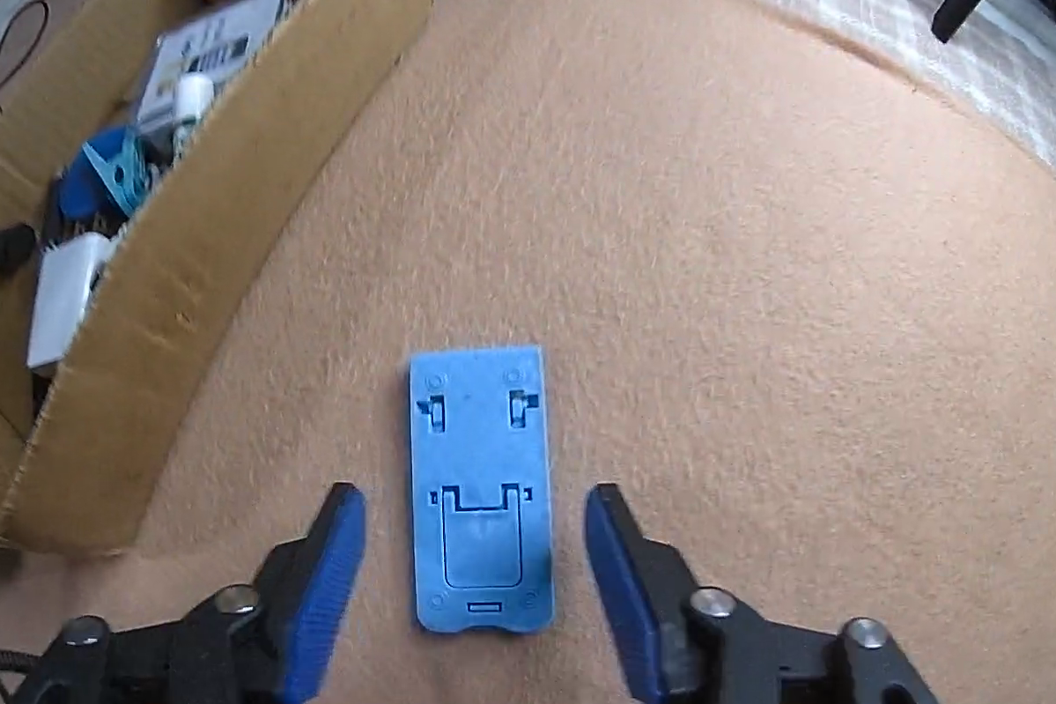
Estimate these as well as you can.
What's the actual width across the flat blue phone stand @ (479,494)?
=> The flat blue phone stand @ (479,494): about 3.7 centimeters.
What would the flat blue phone stand @ (479,494) measure tip to tip?
=> About 7.6 centimeters, I think.
